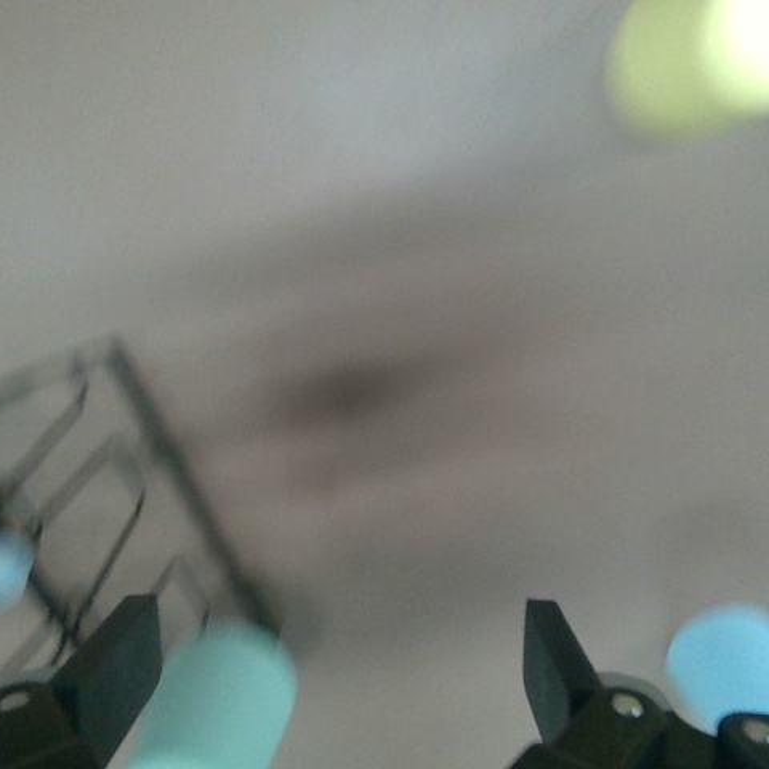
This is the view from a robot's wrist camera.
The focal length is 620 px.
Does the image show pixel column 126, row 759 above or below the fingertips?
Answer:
below
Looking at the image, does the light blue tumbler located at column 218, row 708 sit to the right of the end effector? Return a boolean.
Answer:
false
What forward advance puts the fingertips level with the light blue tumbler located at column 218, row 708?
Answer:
14.2 cm
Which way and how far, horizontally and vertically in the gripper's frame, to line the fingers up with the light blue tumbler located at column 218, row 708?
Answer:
left by 7.6 cm, then down by 12.4 cm
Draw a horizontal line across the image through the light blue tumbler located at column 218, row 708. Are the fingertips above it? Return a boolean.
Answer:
true
